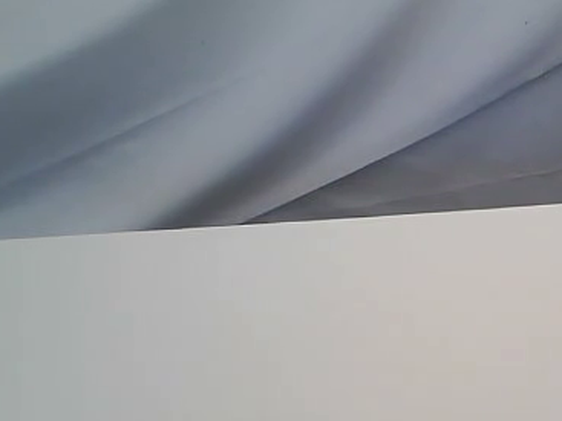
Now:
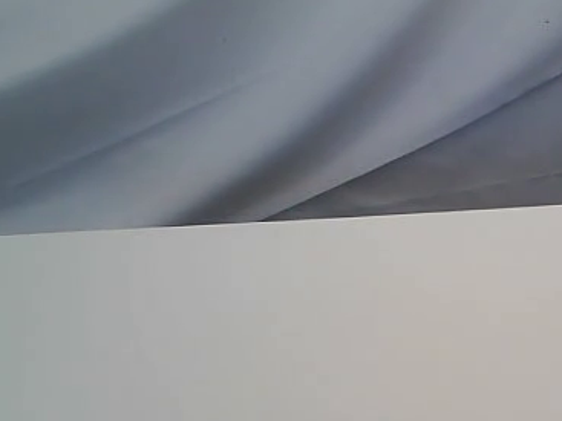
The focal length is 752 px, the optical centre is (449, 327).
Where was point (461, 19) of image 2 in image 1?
[441, 20]
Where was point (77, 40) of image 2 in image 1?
[53, 42]
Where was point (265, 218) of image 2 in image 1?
[247, 220]
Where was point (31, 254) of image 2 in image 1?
[9, 259]
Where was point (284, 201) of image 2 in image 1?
[265, 203]
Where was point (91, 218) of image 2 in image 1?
[69, 221]
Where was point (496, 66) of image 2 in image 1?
[477, 67]
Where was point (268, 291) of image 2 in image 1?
[250, 294]
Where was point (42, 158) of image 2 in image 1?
[19, 161]
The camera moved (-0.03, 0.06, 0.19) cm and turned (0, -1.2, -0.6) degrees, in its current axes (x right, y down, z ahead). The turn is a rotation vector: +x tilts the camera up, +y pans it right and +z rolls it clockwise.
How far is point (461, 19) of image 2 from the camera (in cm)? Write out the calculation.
In image 1: (441, 20)
Lens distortion: small
Without the rotation = (441, 20) rotated by (0, 1.2, 0.6) degrees = (460, 20)
Parallax in x = 460 − 461 = -1 px, too small to triangulate
Depth by eye ≈ 104.8 cm
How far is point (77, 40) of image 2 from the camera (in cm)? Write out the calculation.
In image 1: (53, 42)
Lens distortion: too large to triangulate
Depth by eye ≈ 100.2 cm
